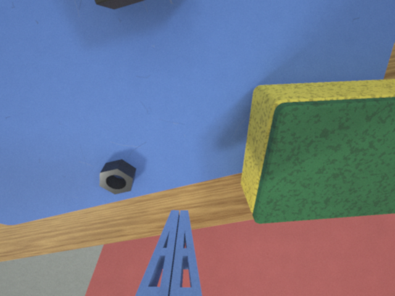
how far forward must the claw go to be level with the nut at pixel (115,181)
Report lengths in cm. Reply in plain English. Along the tool axis, the nut at pixel (115,181) sits beyond the tool tip by 2.5 centimetres.
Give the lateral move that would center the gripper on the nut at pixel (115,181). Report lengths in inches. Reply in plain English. The left/right gap between the gripper fingers and the nut at pixel (115,181) measures 1.8 inches to the left.
